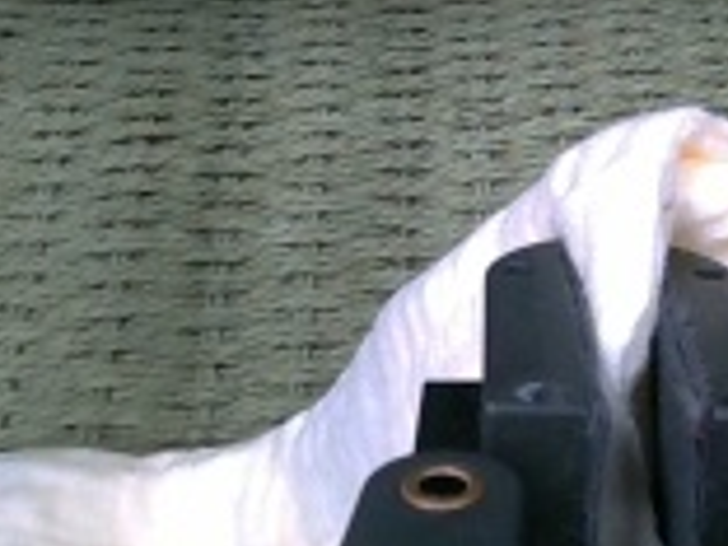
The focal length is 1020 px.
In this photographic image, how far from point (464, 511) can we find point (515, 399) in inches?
0.43

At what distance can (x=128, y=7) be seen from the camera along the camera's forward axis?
333 millimetres

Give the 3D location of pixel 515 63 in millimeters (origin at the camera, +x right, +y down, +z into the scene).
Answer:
(47, -65, 310)

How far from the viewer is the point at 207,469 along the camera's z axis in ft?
0.798

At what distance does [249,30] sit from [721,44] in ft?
0.488

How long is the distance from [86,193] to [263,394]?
0.083m

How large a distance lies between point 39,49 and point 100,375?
11.6cm

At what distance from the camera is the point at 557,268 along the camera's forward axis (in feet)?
0.311

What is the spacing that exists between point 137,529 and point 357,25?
0.167 m

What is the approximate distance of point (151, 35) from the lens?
327 millimetres

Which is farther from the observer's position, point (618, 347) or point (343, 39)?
point (343, 39)

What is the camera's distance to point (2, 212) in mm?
299

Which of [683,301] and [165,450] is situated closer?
[683,301]

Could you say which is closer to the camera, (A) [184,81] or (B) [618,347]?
(B) [618,347]

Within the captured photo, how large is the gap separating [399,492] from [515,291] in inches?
1.07

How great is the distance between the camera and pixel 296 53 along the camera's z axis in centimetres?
31.9

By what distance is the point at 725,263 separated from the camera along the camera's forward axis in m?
0.104

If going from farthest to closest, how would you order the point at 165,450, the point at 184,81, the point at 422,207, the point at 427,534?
the point at 184,81 → the point at 422,207 → the point at 165,450 → the point at 427,534

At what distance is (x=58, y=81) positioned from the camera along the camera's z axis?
319 mm

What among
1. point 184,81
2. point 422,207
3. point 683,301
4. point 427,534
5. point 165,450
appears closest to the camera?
point 427,534

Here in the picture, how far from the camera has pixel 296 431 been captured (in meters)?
0.236

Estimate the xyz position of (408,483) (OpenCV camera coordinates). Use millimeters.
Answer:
(3, 14, 70)

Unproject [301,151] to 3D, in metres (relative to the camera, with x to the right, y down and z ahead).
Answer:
(-0.017, -0.036, 0.301)
